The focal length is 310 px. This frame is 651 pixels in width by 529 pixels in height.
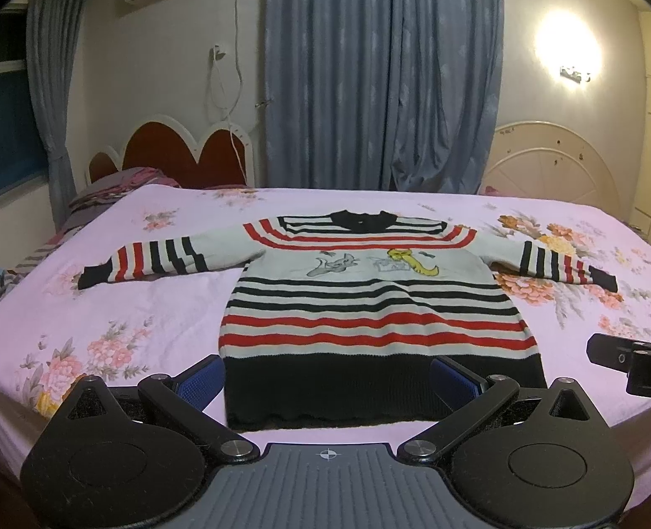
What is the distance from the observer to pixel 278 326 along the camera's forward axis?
39.6cm

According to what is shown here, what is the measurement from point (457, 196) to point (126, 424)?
1.05 m

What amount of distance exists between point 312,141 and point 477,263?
159.5 centimetres

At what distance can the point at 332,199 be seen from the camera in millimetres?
882

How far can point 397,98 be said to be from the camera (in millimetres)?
1694

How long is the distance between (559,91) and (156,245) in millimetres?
2644

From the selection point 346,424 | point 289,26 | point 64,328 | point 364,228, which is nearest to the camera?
point 346,424

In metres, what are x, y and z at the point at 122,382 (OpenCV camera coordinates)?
(-0.242, 0.136, 0.293)

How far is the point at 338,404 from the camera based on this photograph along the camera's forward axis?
296 mm

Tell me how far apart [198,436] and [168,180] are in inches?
78.66

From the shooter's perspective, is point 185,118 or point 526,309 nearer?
point 526,309

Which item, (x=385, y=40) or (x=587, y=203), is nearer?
(x=385, y=40)

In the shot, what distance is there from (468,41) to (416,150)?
2.854 feet

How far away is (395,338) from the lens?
371 millimetres

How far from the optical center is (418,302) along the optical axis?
0.44 meters

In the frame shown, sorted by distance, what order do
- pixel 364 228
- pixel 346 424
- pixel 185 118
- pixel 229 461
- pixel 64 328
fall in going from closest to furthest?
pixel 229 461
pixel 346 424
pixel 64 328
pixel 364 228
pixel 185 118

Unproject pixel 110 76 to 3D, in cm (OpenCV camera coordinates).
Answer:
(-166.3, -149.2, 165.3)

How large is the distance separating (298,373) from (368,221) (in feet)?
1.58

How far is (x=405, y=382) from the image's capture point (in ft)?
1.03

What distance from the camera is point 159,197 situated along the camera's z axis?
2.887 ft

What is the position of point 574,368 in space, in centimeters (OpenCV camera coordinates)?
(34.1, 13.6, 30.7)

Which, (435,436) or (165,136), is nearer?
(435,436)

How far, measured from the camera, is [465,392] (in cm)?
9.9
